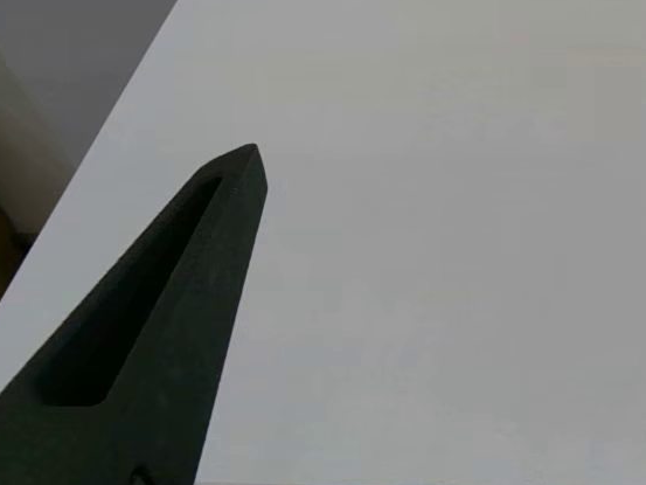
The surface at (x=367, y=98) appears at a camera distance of 416 mm.
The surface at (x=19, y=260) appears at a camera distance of 1352 mm.
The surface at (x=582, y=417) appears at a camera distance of 276 mm.
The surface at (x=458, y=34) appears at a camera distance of 438 mm.
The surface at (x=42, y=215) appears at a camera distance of 1281 mm.
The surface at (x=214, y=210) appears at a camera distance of 105 mm.
